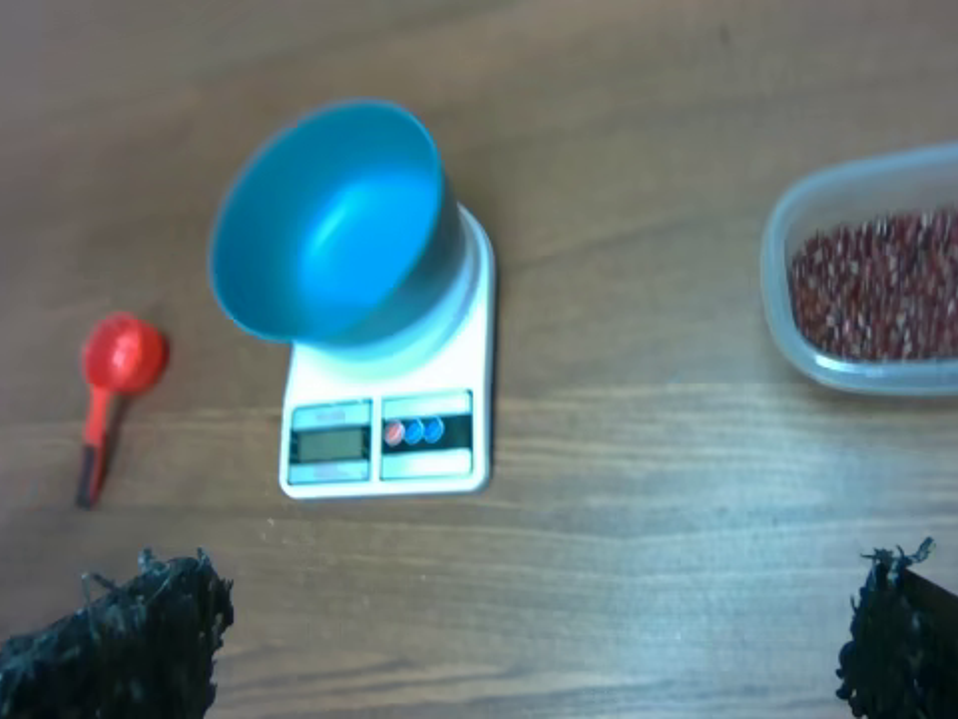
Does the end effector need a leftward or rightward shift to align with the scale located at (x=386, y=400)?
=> Left.
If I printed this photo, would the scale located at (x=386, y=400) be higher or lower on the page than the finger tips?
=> Higher.
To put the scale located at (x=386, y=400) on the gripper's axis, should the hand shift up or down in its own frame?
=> Down.
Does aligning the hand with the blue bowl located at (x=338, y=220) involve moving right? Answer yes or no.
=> No.
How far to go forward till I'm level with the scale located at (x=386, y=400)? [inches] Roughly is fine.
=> Around 12 in.
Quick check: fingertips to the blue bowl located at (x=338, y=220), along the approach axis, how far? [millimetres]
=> Around 393 mm.
